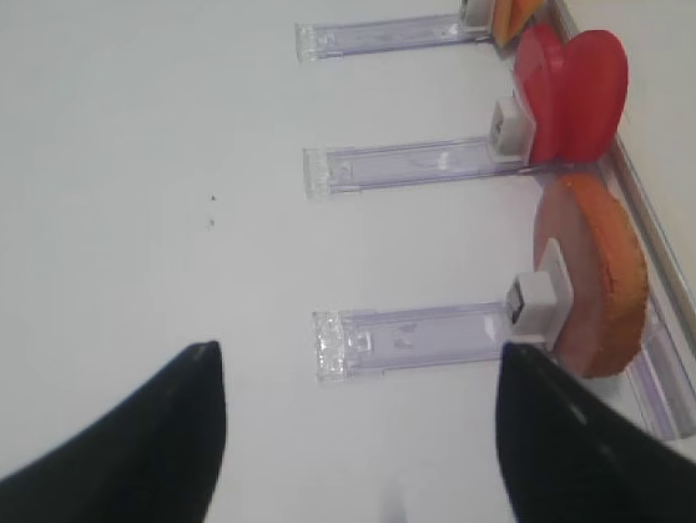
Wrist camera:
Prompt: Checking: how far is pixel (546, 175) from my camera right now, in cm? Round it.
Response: 40cm

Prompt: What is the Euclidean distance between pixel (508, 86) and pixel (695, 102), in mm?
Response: 128mm

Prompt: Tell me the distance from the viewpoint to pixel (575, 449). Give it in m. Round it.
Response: 0.08m

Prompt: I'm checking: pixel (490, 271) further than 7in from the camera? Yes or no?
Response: Yes

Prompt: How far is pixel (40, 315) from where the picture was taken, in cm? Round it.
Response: 36cm

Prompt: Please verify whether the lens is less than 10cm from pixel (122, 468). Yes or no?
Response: Yes

